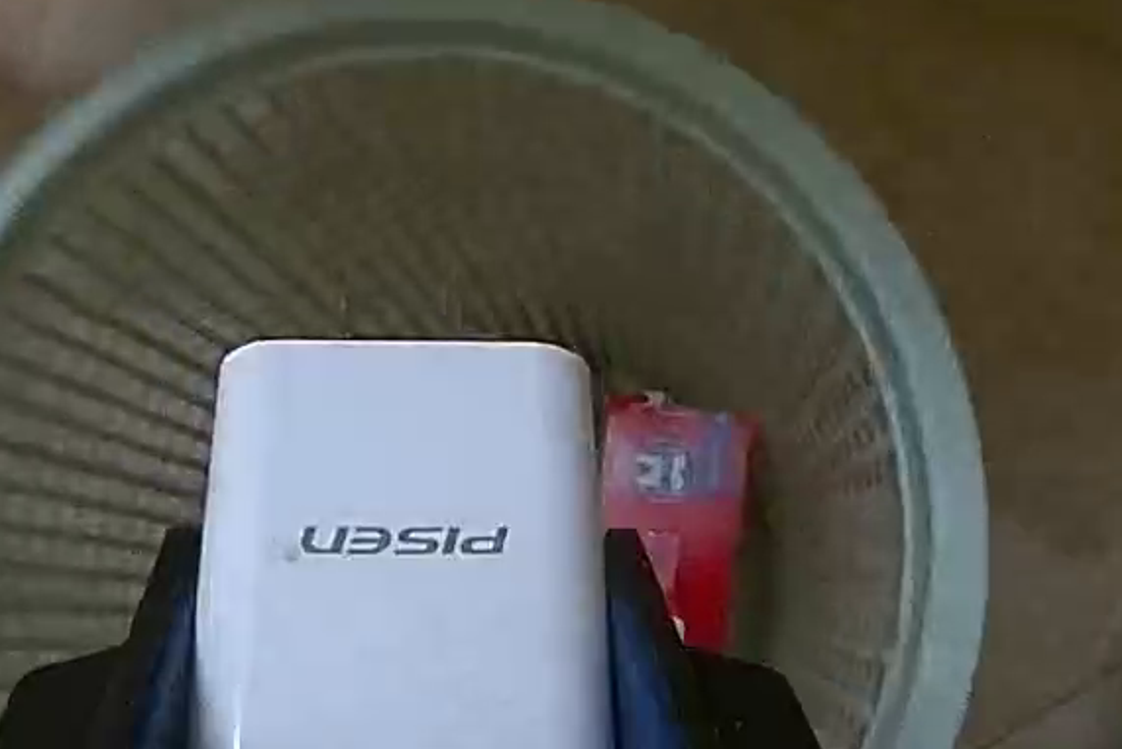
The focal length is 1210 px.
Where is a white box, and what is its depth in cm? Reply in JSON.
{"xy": [401, 547], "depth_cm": 10.3}
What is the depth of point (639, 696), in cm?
9.3
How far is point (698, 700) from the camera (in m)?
0.09
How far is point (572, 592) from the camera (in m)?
0.10
